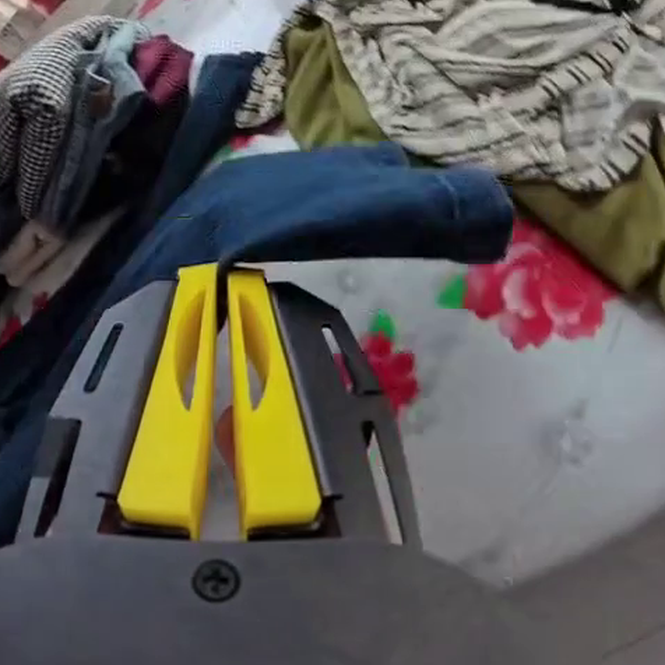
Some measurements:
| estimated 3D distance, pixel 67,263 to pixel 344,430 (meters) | 0.689 |
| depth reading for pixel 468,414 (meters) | 0.265 |
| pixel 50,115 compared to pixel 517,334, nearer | pixel 517,334 |
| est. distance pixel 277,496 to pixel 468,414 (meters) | 0.225 |
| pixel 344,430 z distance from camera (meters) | 0.078 |
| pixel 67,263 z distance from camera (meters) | 0.572 |
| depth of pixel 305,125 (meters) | 0.387 |
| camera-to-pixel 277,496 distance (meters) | 0.066 |
